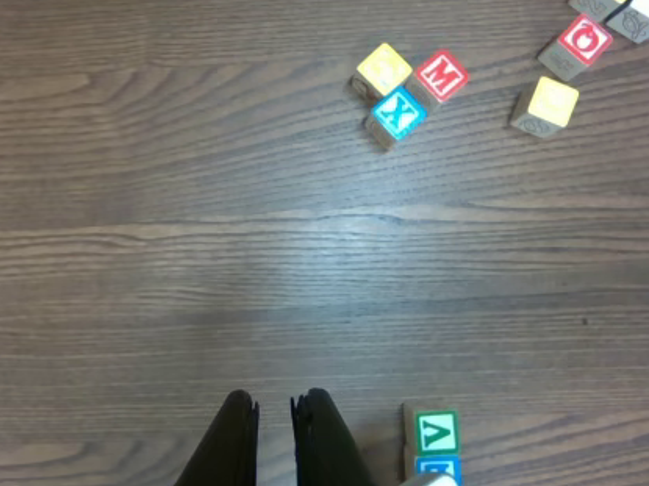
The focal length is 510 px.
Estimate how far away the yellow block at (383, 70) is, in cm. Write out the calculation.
Real size ≈ 2.9 cm
Opposite edges: (371, 83), (399, 55)
Apparent size = √((399 − 371)² + (83 − 55)²) = 40 px
Depth = focal length × real size / apparent size = 510 × 2.9 / 40 = 37.0 cm
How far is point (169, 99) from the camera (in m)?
0.40
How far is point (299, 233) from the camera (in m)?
0.39
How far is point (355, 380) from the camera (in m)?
0.38
